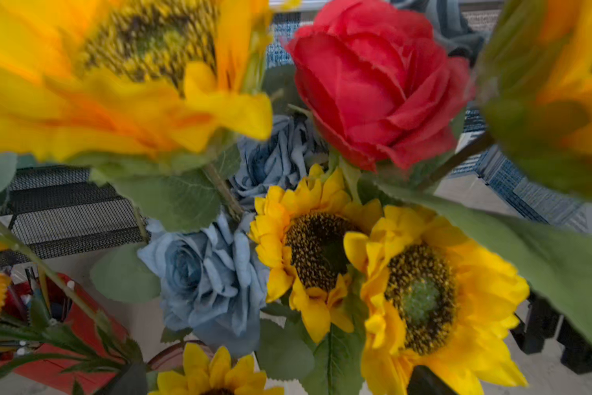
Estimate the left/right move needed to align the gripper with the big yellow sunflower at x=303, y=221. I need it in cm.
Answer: right 1.1
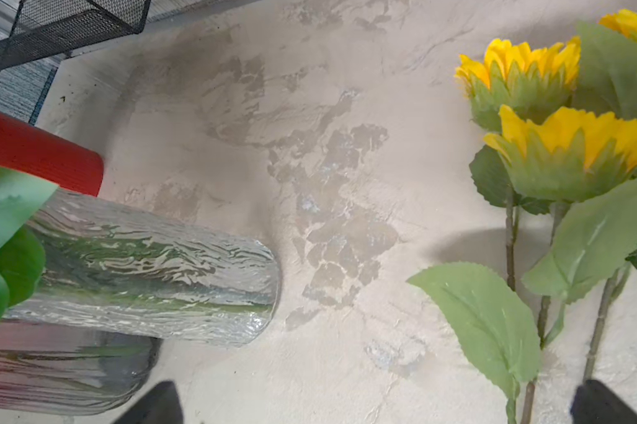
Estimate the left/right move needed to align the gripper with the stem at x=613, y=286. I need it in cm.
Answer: right 13.6
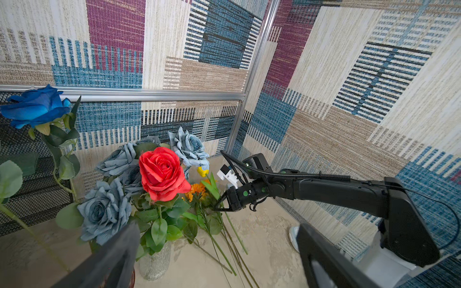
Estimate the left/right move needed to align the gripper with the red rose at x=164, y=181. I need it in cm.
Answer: left 8.6
